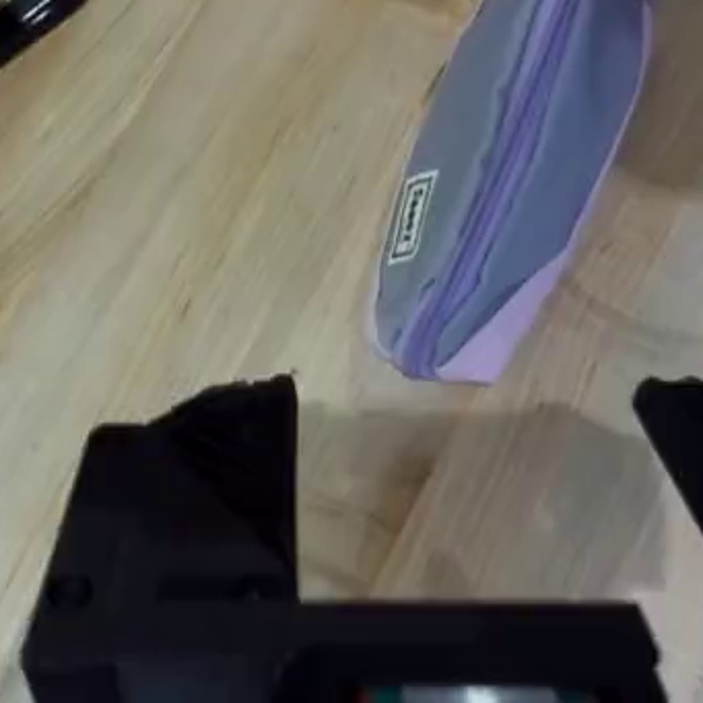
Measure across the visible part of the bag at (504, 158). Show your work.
Physical size ≈ 8.0 cm
Edge pixels: (423, 125), (593, 195)
Size in pixels = √((593 - 423)² + (195 - 125)²) = 184 px
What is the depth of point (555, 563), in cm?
33.7
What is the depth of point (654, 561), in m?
0.332
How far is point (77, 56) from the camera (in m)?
0.423
